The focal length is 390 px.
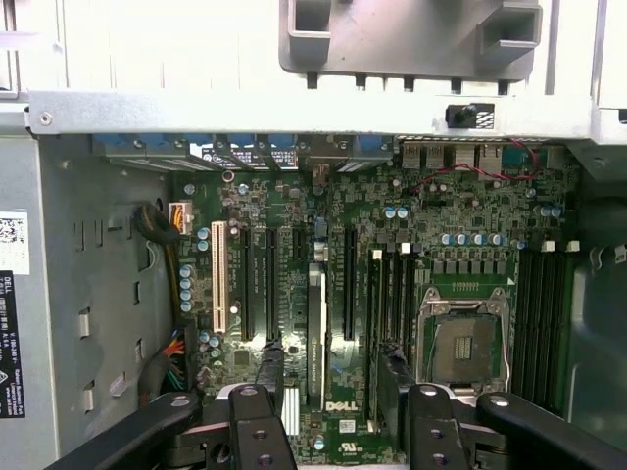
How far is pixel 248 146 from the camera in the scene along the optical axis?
0.189 meters

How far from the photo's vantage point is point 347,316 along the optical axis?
0.308 metres

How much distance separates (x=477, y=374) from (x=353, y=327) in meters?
0.113

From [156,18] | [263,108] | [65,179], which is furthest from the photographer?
[156,18]

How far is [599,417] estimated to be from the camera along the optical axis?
0.956ft

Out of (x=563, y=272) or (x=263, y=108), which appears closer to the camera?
(x=263, y=108)

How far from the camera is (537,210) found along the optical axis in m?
0.308

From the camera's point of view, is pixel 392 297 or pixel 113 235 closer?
pixel 113 235

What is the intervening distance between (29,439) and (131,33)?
29.1 cm

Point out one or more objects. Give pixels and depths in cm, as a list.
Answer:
- motherboard (470, 206): 30.5 cm

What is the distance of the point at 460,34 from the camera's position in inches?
12.13

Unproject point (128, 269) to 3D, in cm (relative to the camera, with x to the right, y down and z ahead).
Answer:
(-11.3, 1.9, 23.7)

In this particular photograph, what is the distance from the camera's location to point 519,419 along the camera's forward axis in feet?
0.290

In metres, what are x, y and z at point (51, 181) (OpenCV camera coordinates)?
(-0.111, -0.025, 0.162)

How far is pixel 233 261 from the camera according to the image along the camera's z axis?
1.003ft

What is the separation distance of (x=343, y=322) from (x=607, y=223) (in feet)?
0.692

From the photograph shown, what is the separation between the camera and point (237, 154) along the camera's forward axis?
0.199 metres

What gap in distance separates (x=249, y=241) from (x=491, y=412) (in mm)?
228
